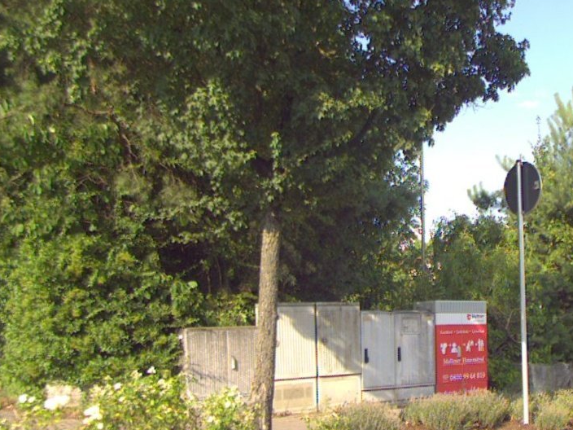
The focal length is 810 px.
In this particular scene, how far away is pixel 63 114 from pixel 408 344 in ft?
18.4

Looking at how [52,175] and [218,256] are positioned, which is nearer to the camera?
[52,175]

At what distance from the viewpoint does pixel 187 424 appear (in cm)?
647

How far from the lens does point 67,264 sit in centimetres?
965

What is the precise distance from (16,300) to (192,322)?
6.94ft

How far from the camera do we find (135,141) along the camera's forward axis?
9.54m

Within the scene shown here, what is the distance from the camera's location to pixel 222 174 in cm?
704

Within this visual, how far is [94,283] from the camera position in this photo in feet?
31.7

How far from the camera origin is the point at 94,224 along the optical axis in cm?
1026

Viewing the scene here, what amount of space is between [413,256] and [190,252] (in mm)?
7336

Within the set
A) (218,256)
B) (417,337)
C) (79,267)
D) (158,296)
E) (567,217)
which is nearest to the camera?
(79,267)

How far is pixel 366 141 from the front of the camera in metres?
8.84

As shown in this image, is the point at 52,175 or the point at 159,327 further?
the point at 159,327

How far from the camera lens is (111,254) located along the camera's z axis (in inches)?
378

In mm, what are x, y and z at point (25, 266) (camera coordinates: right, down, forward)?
(-3053, 609, 9788)

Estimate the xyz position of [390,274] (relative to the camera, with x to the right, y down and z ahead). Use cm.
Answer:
(235, 128, 1807)

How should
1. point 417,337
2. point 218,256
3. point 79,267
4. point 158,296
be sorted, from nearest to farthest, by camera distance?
1. point 79,267
2. point 158,296
3. point 218,256
4. point 417,337

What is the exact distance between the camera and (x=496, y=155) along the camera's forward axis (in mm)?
16500

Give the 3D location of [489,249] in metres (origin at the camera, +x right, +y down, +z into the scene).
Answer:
(4.34, 0.70, 16.99)

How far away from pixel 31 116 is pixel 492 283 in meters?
9.26

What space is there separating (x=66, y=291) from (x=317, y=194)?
3825 mm

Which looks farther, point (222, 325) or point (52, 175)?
point (222, 325)

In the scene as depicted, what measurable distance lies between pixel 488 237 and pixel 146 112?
1203 cm
